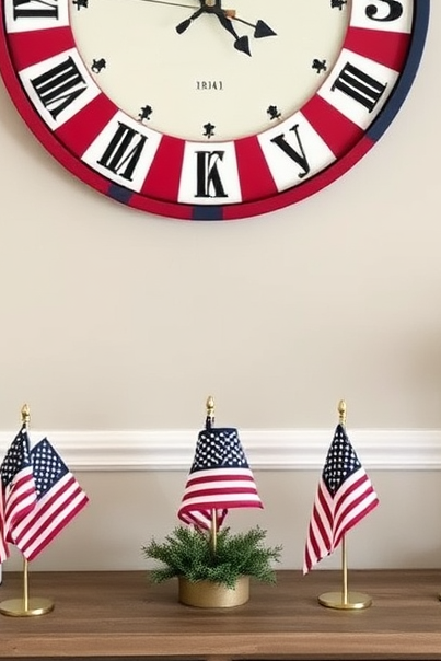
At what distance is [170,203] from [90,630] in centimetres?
81

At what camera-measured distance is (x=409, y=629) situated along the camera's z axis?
2.14 metres

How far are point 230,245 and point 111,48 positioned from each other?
0.43 meters

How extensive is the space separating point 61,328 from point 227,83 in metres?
0.56

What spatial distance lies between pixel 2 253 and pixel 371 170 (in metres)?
0.72

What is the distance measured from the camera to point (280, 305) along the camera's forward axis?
254 cm

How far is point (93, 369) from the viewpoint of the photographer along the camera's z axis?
99.7 inches

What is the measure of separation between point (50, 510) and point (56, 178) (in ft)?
2.13

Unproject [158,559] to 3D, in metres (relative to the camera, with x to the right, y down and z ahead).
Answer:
(-0.11, 0.41, 2.36)

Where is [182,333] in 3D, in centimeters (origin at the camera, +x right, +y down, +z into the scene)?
(-7, 1, 254)

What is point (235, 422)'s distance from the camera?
2.55m

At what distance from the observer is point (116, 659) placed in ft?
6.96

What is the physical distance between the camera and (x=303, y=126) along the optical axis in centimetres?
248

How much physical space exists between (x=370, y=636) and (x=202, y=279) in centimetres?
77

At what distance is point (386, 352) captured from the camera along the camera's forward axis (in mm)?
2552

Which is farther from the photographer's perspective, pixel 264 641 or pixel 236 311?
pixel 236 311

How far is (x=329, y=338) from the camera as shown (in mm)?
2545

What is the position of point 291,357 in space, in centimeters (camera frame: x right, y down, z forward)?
(14, 5, 254)

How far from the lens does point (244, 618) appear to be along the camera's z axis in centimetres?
219

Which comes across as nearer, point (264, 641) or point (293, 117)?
point (264, 641)
